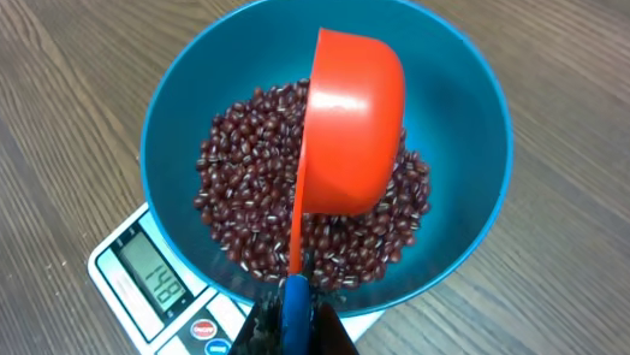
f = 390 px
Q1. Report the depth value at the blue bowl @ (471, 95).
[A] 19.4 centimetres
[B] 11.3 centimetres
A1. A

Q2. Report the depth value at the spot at pixel (393, 287).
[A] 36.3 centimetres
[B] 17.8 centimetres
A2. B

Q3. Report the depth value at the spot at pixel (519, 242).
[A] 9.4 centimetres
[B] 15.5 centimetres
[C] 25.5 centimetres
A3. C

